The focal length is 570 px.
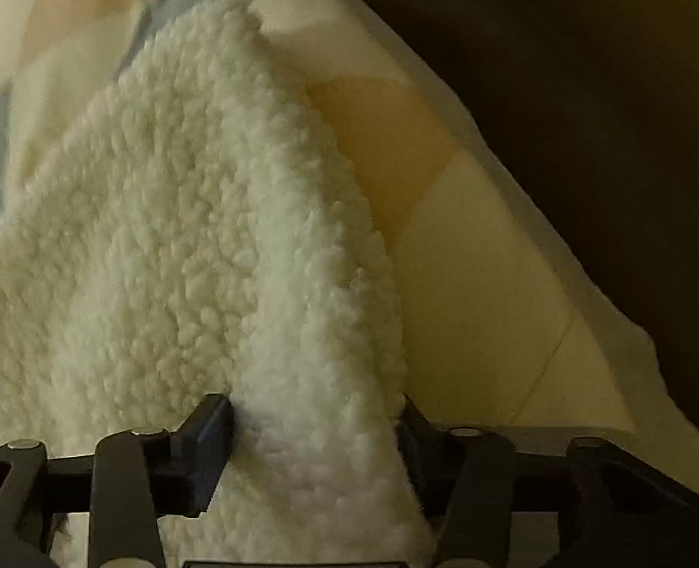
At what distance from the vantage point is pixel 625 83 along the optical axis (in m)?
0.664

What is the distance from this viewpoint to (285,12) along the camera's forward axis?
0.219 metres

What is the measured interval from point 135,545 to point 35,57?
0.388 metres

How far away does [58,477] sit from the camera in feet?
0.261

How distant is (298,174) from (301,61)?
9.6 cm

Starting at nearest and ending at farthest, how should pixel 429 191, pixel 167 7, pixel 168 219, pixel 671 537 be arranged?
pixel 671 537 < pixel 168 219 < pixel 429 191 < pixel 167 7

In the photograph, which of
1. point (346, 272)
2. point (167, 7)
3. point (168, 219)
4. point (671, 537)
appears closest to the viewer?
point (671, 537)

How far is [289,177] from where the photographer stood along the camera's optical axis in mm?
129

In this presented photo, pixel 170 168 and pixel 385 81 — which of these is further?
pixel 385 81

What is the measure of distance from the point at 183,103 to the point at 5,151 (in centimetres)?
30.8

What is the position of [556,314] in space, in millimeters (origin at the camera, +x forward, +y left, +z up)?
(157, -60, -9)

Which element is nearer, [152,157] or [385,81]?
[152,157]

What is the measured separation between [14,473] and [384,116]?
0.155m

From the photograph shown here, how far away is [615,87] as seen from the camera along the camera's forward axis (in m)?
0.669

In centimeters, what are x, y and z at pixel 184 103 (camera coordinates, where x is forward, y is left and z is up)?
(15.6, 4.8, 5.3)

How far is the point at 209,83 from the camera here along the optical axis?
0.151 m

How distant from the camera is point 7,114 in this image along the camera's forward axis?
14.24 inches

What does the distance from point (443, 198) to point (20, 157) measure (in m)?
0.335

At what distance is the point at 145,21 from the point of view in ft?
0.949

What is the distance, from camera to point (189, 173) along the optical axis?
0.152 m

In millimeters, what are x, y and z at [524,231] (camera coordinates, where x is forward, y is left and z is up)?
(167, -53, 16)

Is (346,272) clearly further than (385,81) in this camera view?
No
